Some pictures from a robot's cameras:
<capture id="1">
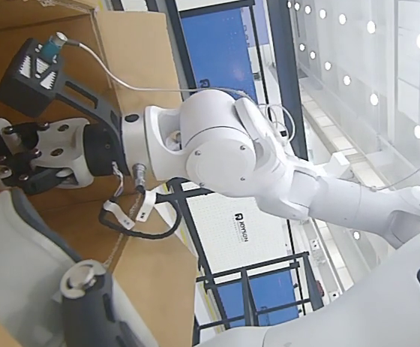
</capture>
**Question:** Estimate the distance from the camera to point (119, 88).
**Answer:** around 18.7 in

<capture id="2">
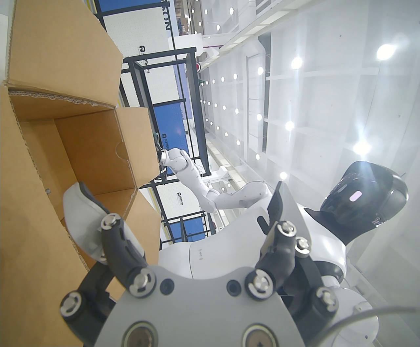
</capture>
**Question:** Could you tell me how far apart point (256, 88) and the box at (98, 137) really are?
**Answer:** around 280.8 in

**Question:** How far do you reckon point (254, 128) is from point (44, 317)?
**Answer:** around 292.7 in

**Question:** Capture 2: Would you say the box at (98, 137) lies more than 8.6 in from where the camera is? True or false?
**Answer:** true

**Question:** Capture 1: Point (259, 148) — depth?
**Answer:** around 15.7 in

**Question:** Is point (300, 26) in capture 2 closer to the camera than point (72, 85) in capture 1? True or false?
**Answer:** false

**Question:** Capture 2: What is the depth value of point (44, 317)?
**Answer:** around 3.8 in

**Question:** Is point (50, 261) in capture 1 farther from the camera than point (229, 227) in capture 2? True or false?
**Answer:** false

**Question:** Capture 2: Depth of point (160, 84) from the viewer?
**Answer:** around 103.7 in

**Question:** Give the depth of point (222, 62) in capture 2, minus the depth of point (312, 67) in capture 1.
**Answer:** -48.2 in

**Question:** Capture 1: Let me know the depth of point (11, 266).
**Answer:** around 3.9 in

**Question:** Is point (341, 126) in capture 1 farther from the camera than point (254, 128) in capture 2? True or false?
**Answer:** true

